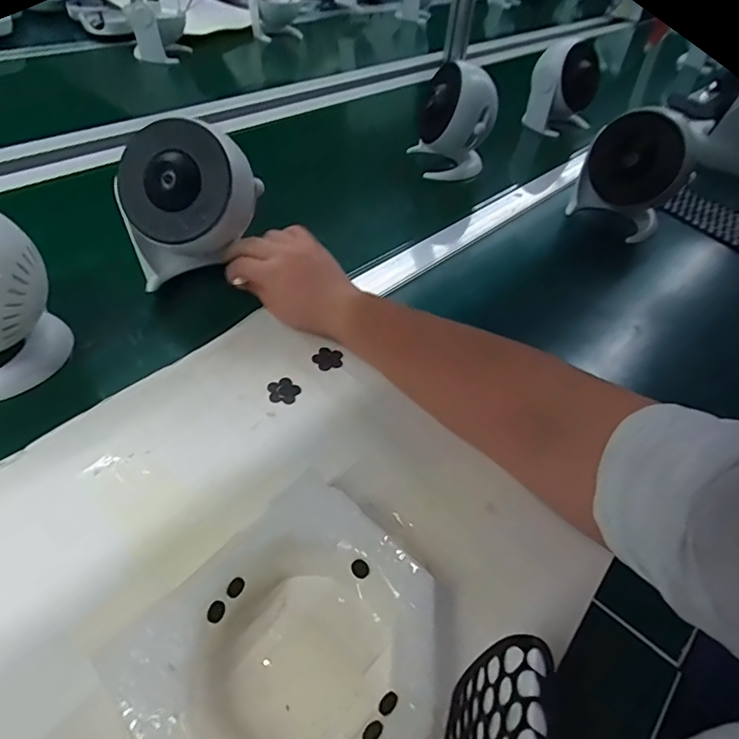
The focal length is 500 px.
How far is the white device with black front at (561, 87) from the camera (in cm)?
88.1
